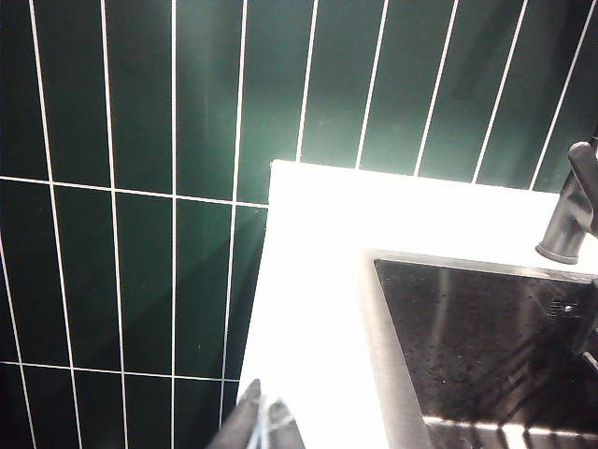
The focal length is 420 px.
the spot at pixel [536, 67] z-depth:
0.498m
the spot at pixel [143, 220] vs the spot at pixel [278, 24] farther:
the spot at pixel [143, 220]
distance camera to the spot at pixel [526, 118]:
0.521m
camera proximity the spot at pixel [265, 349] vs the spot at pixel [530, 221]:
the spot at pixel [265, 349]
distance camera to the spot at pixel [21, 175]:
0.553m
